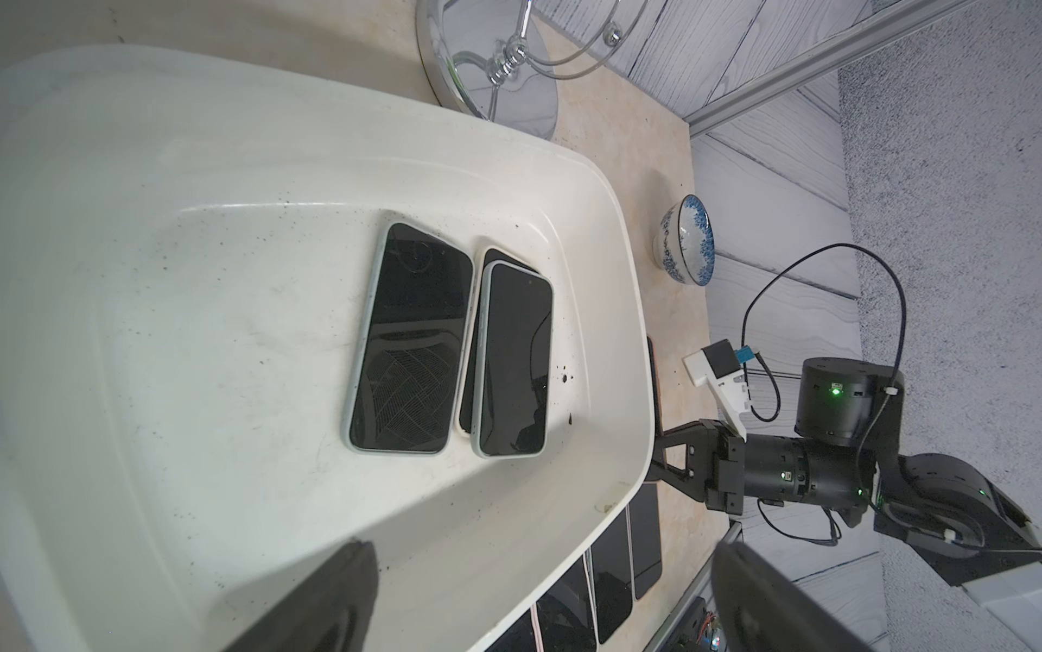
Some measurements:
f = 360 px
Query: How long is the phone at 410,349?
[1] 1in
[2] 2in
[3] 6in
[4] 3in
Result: 3
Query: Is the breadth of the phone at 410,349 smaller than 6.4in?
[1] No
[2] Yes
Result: 2
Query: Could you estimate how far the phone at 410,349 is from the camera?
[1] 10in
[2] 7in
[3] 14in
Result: 1
